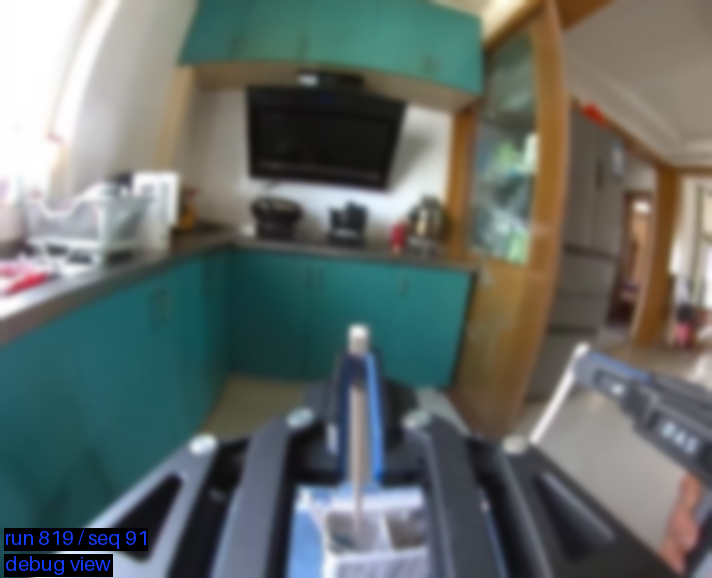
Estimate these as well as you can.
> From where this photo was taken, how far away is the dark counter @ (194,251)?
approx. 1.00 meters
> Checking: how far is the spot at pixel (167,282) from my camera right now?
approx. 0.83 meters
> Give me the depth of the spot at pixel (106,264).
approx. 0.60 meters
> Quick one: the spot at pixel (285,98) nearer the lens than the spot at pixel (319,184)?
yes
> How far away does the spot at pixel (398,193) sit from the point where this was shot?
approx. 2.01 meters
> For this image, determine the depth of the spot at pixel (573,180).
approx. 1.39 meters
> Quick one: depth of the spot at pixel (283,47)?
approx. 1.31 meters
